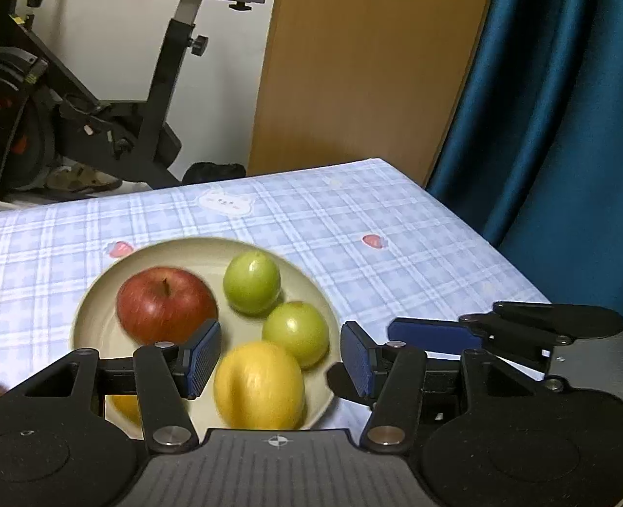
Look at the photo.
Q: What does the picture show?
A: A black robotic gripper is in front of a plate of fruit on a checked tablecloth, with a blue curtain and exercise equipment behind.
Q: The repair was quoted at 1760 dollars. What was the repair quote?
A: 1760 dollars
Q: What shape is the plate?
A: Round
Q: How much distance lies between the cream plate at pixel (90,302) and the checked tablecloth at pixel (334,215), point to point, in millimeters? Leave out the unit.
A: 286
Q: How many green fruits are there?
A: Two
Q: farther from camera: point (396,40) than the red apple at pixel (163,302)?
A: Yes
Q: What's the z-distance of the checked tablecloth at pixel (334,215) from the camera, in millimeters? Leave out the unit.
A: 429
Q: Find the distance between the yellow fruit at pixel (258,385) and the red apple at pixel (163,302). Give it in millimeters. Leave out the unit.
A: 77
